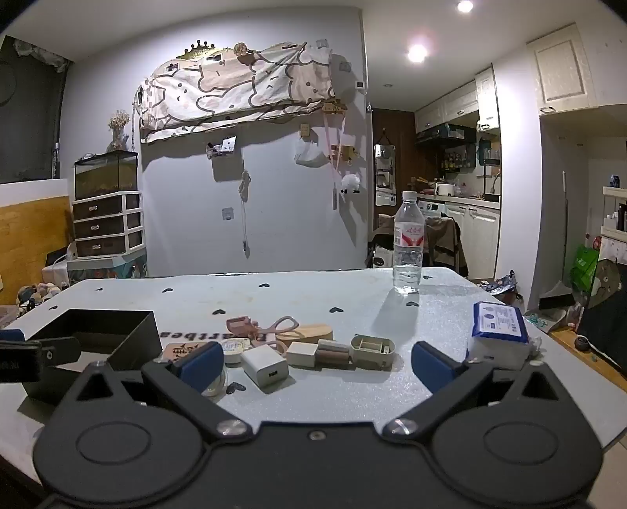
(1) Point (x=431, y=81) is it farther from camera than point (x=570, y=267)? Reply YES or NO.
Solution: YES
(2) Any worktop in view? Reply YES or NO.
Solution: YES
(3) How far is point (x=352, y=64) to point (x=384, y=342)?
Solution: I get 134.4 centimeters.
